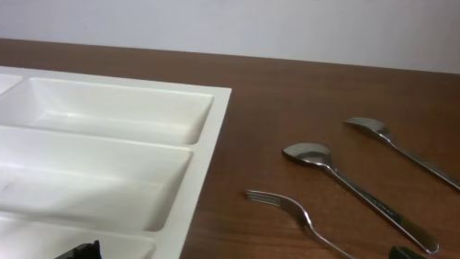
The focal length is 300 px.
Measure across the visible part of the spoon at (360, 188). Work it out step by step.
Physical size ≈ 17.8 cm
Edge pixels: (294, 144), (436, 240)
Size in the image = √((436 − 294)² + (240 − 144)²) = 171 px
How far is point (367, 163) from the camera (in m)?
0.361
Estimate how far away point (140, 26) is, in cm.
57.0
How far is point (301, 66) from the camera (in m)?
0.567
